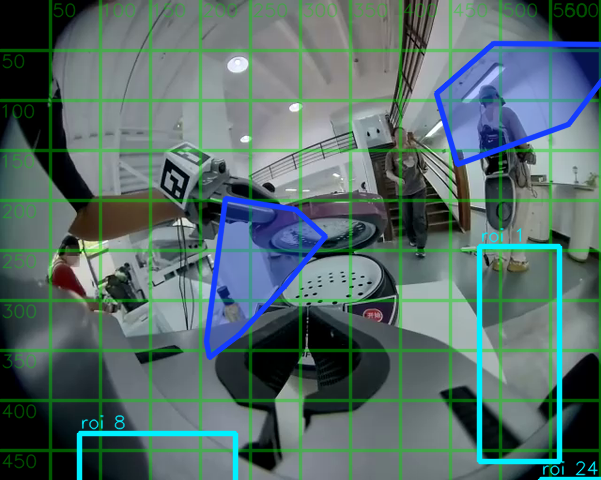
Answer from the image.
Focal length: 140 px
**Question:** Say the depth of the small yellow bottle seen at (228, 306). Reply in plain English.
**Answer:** About 0.36 m from the camera.

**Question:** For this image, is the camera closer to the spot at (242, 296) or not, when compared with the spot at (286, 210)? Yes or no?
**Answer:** No

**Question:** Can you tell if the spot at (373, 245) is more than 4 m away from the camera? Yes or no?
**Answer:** No

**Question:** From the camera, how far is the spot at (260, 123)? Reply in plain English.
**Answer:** Approximately 5.34 m.

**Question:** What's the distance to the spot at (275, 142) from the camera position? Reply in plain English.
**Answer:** It's roughly 6.11 m from the lens.

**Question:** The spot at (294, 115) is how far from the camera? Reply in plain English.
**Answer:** I'd estimate 5.40 m.

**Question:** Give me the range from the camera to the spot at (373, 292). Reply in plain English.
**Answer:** About 0.22 m from the camera.

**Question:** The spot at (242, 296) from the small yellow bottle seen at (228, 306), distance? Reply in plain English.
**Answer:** Straight line: 0.52 m.

